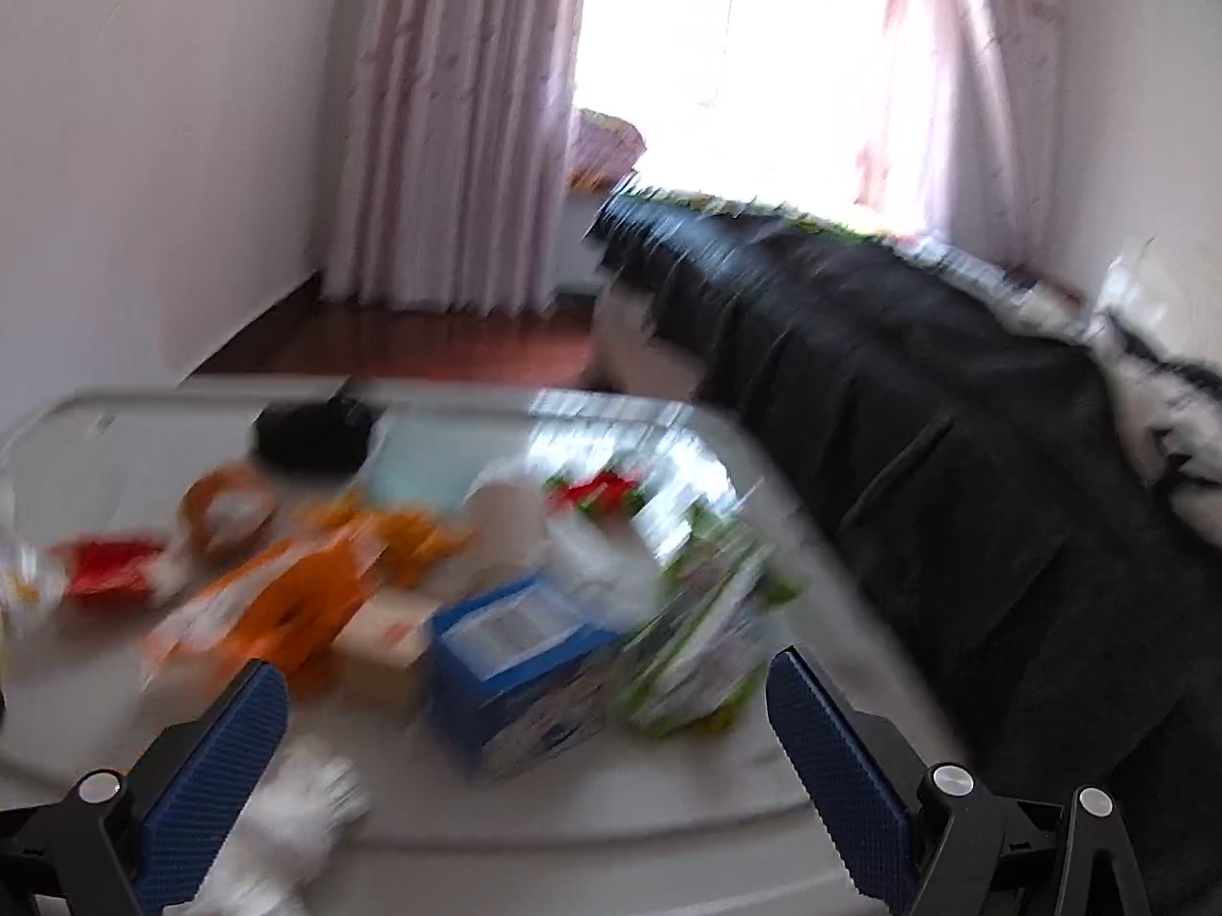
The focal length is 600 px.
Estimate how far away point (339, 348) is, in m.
1.618
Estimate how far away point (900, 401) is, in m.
0.339
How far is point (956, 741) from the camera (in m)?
0.231
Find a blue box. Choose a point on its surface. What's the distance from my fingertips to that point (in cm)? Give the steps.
Where the fingertips would meet: pixel (530, 661), depth ≈ 12.9 cm
Blue box: pixel (519, 660), depth ≈ 20.4 cm
Forward = object depth - fingertip depth = 20.4 - 12.9 = 7.5 cm
Right of the fingertips ≈ -0.3 cm
Down from the fingertips ≈ 2.1 cm
Distance = sqrt(forward^2 + right^2 + down^2) = sqrt(7.5^2 + (-0.3)^2 + 2.1^2) = 7.8 cm
